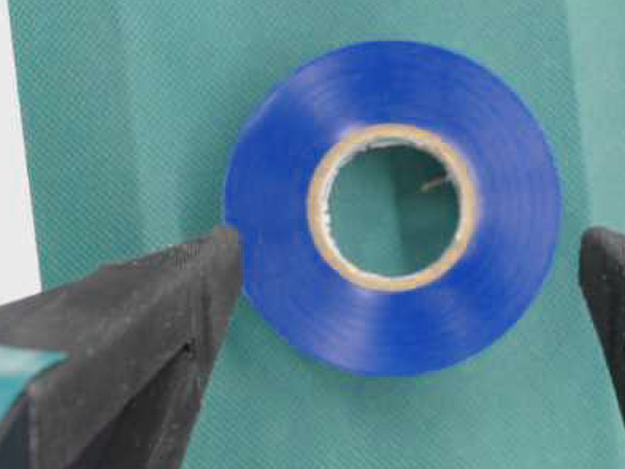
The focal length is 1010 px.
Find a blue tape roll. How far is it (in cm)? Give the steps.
Location: (367, 330)
Edge pixels: (353, 47), (437, 368)
Span in pixels = sqrt((437 - 353)**2 + (368 - 47)**2) = 332 px
Physical span ~ 7.3 cm
Depth = focal length * physical span / span in pixels = 1010 * 7.3 / 332 = 22.2 cm
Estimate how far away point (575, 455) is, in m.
0.24
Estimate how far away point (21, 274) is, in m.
0.20
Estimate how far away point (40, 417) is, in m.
0.10
